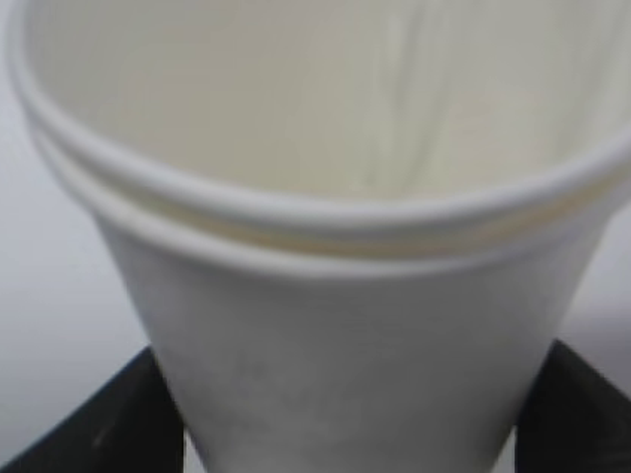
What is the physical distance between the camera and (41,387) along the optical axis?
0.680 ft

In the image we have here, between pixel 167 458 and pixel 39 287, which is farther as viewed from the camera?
pixel 39 287

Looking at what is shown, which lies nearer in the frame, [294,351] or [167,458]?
[294,351]

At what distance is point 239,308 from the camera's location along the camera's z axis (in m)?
0.075

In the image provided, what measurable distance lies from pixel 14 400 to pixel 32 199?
0.081 meters

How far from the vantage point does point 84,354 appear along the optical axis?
0.213 meters

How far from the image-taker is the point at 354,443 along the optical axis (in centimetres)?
9.6

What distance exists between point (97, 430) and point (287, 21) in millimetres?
73

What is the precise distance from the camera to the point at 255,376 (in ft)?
0.279

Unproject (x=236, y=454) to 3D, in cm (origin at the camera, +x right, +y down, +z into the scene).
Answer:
(-1.1, 3.2, 10.8)

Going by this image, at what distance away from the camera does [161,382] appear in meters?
0.107

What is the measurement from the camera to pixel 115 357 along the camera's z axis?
212 mm

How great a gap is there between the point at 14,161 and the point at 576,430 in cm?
23.8

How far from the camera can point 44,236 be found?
24.7 cm

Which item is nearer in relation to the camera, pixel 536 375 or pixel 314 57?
pixel 536 375

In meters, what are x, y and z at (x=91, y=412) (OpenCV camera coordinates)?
(-0.028, 0.022, 0.096)

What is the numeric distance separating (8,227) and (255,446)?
180mm

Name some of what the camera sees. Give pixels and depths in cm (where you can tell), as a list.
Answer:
- cup [354, 348]: 7.8 cm
- water stream [399, 94]
